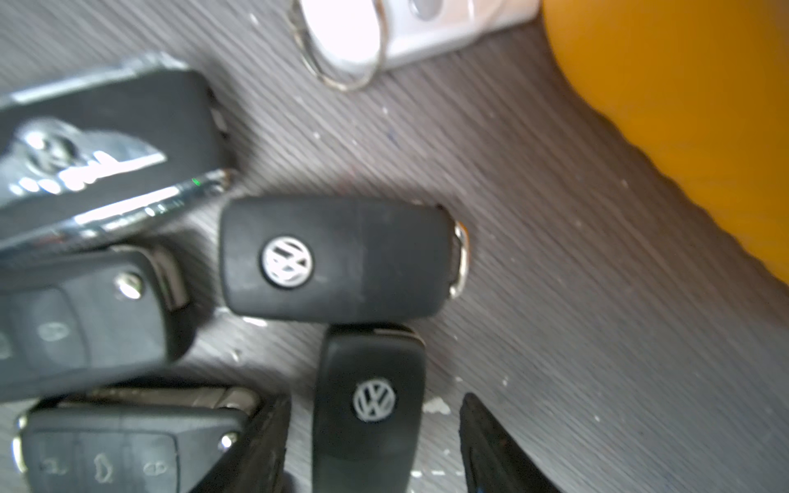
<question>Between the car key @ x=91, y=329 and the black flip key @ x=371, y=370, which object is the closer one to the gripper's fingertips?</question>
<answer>the black flip key</answer>
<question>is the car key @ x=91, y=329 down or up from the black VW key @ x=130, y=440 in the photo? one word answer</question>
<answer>up</answer>
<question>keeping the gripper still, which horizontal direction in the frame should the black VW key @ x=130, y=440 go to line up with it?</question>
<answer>right</answer>
